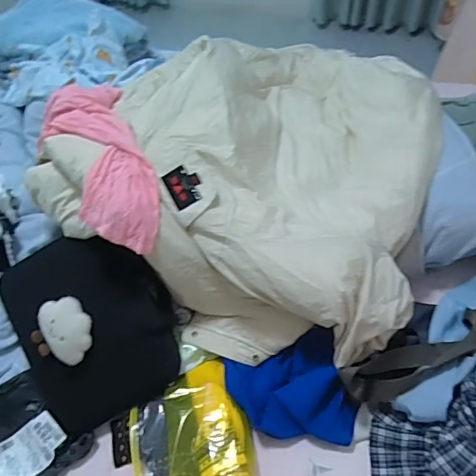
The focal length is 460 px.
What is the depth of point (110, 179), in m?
0.74
